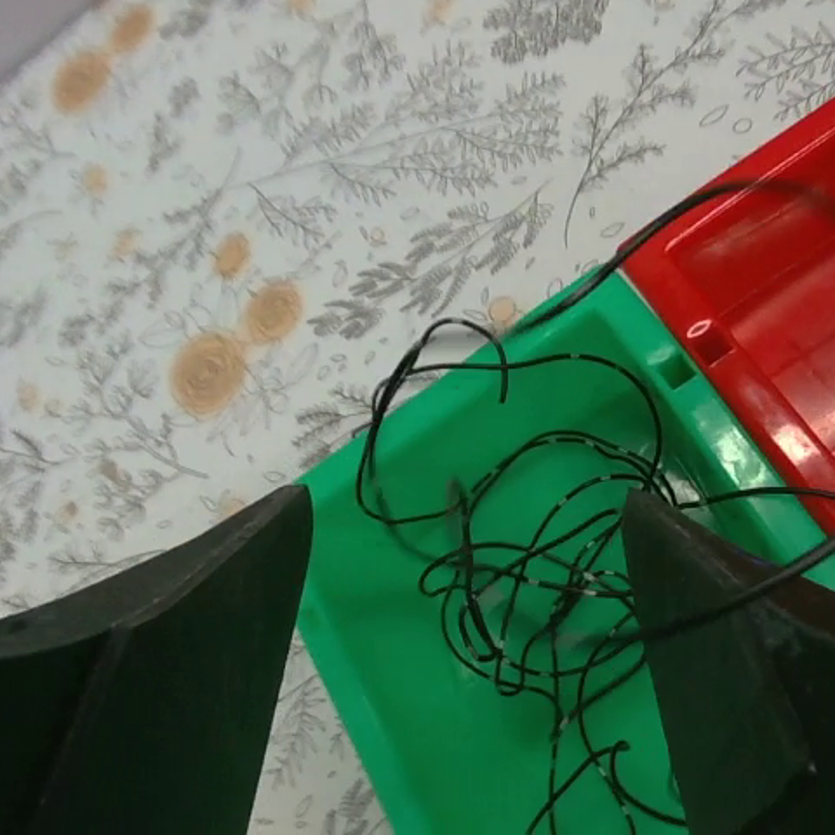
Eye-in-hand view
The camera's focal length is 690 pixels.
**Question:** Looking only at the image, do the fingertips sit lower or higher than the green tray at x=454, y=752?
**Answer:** higher

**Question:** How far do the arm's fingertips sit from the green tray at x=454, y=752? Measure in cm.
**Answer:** 8.0

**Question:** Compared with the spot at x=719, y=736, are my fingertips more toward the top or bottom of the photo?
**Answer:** top

